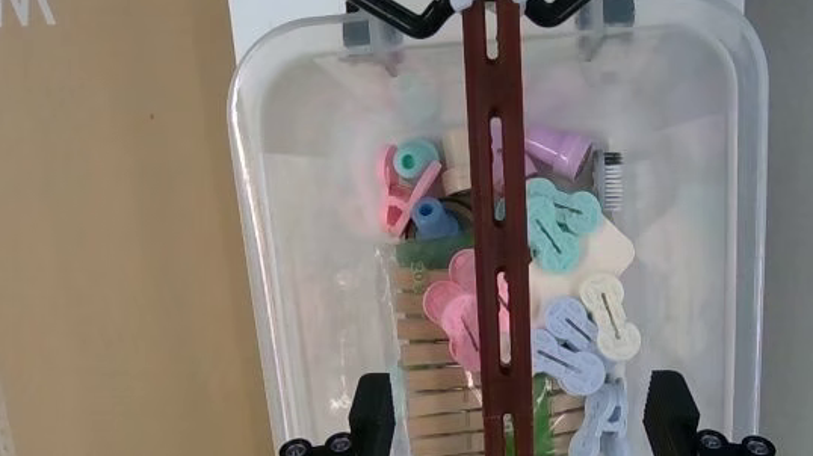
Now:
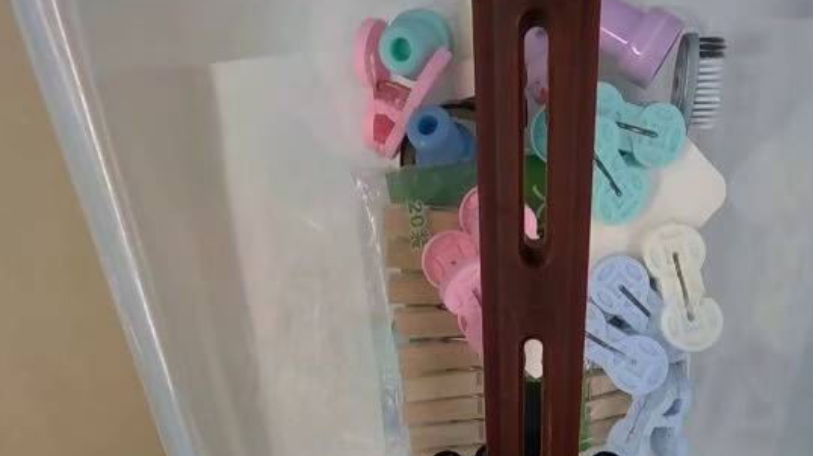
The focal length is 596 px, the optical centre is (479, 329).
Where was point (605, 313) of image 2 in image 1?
[557, 338]
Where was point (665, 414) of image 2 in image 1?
[610, 420]
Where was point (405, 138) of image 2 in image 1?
[410, 220]
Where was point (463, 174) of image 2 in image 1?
[450, 243]
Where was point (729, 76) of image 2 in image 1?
[626, 176]
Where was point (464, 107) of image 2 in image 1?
[451, 201]
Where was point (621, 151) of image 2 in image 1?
[558, 223]
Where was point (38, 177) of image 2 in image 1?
[127, 266]
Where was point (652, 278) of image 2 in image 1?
[588, 311]
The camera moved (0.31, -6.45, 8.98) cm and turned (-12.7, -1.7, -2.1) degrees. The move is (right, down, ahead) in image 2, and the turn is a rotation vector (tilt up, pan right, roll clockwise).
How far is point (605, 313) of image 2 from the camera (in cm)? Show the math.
In image 1: (557, 338)
Lens distortion: small
Without the rotation = (557, 338) rotated by (12.7, 1.7, 2.1) degrees = (579, 207)
Parallax in y = 207 - 313 = -106 px
Pixels from centre = 207 - 329 = -122 px
Depth = (focal length × move down - pixels from centre × move ahead) / parallax = (596 × (-6.45) - (-122) × 8.98) / (-106) = (-3844.2 - (-1095.56)) / (-106) = -2748.64 / (-106) = 25.9 cm
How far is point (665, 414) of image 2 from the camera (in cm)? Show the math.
In image 1: (610, 420)
Lens distortion: small
Without the rotation = (610, 420) rotated by (12.7, 1.7, 2.1) degrees = (626, 292)
Parallax in y = 292 - 414 = -122 px
Pixels from centre = 292 - 329 = -37 px
Depth = (focal length × move down - pixels from centre × move ahead) / parallax = (596 × (-6.45) - (-37) × 8.98) / (-122) = (-3844.2 - (-332.26)) / (-122) = -3511.94 / (-122) = 28.8 cm
